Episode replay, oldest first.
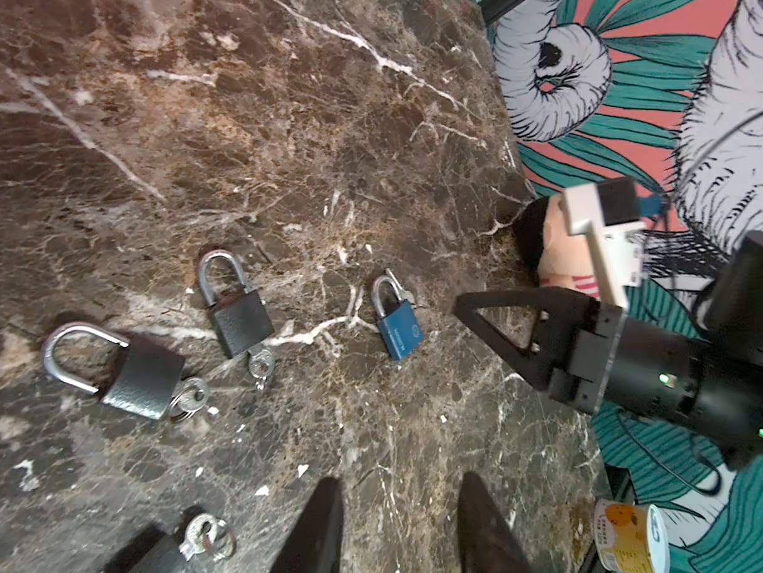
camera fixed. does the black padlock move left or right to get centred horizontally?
Right
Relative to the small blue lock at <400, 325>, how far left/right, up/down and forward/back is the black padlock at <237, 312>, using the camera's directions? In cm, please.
9.8 centimetres left, 2.2 centimetres up, 9.3 centimetres back
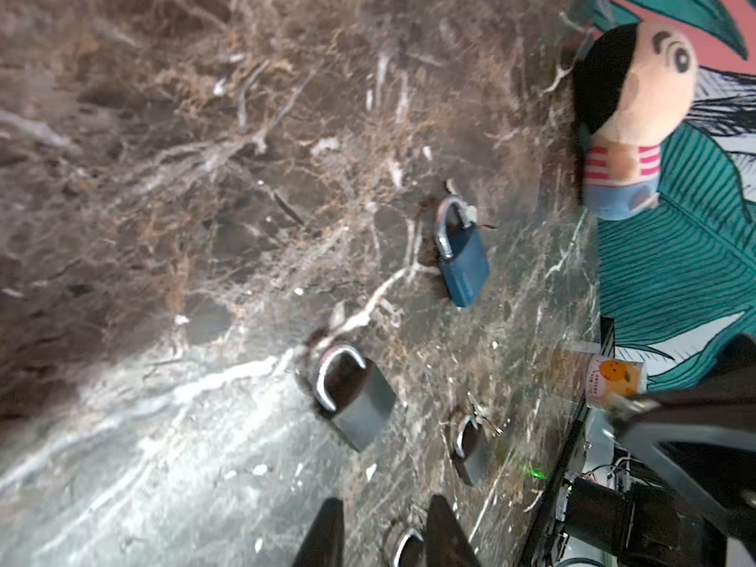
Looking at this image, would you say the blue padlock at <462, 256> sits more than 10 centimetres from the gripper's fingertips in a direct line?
Yes
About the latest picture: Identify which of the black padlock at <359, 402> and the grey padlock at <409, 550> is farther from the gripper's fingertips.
The grey padlock
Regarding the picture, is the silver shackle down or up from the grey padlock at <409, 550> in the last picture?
Up
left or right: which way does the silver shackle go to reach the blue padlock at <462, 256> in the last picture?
Right
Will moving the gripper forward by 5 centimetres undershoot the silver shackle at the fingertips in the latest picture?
Yes
